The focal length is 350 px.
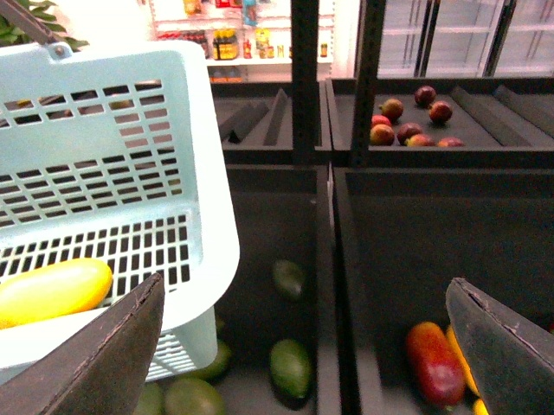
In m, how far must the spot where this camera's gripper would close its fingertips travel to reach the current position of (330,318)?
0.411

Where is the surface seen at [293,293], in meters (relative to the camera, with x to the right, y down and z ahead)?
(0.023, 0.123, 0.517)

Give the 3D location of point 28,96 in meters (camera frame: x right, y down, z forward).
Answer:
(-0.232, -0.108, 0.319)

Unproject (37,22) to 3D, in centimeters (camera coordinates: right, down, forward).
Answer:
(-21.2, -16.7, 30.2)

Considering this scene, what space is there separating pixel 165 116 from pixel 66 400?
0.328 metres

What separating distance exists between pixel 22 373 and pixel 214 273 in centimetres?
10.2

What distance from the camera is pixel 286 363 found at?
0.444m

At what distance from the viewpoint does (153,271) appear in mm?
370

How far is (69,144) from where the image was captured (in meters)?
0.349

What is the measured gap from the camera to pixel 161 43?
31.4 cm

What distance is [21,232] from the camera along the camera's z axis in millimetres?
403

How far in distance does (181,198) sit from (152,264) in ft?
0.308

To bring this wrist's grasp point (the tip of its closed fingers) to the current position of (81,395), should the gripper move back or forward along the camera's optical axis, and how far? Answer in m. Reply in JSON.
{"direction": "back", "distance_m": 0.036}

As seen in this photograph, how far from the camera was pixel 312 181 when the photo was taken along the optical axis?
0.840m

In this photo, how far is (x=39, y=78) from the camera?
0.314 meters

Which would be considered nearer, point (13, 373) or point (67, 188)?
point (13, 373)

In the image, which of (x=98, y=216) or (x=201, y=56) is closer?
(x=201, y=56)

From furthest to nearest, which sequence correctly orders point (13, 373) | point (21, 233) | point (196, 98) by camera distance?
1. point (21, 233)
2. point (196, 98)
3. point (13, 373)

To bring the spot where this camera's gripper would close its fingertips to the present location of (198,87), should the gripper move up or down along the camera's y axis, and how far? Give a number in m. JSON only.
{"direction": "up", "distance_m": 0.119}

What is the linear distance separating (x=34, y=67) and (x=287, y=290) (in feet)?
1.296

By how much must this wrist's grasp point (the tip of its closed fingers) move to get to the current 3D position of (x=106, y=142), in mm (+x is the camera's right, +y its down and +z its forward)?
(-184, -94, 254)

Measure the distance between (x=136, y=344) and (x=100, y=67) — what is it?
0.314m

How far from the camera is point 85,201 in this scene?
401 millimetres

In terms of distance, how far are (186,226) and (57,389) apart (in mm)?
358

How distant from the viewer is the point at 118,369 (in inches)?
2.99

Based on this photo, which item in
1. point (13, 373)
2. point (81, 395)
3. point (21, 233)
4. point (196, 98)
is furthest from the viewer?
point (21, 233)

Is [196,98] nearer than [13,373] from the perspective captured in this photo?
No
